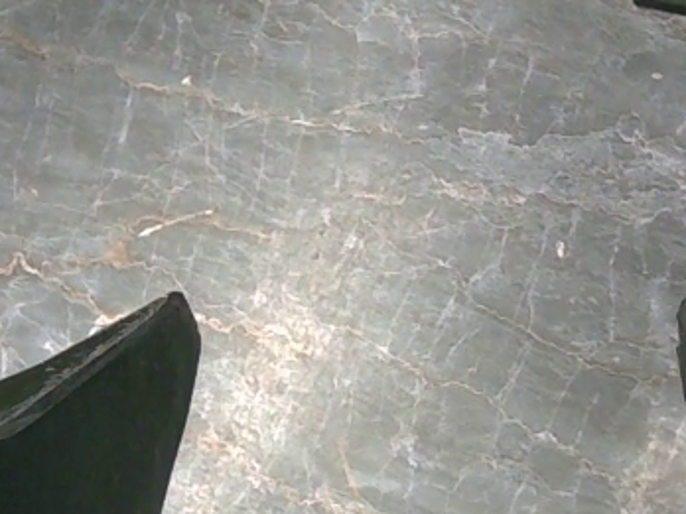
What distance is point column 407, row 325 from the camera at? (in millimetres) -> 328 millimeters.
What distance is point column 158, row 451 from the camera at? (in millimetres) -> 134 millimeters.
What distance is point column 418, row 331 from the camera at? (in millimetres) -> 327 millimeters.
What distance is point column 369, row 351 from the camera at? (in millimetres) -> 332 millimeters.
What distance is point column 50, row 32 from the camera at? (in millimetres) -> 382 millimeters.
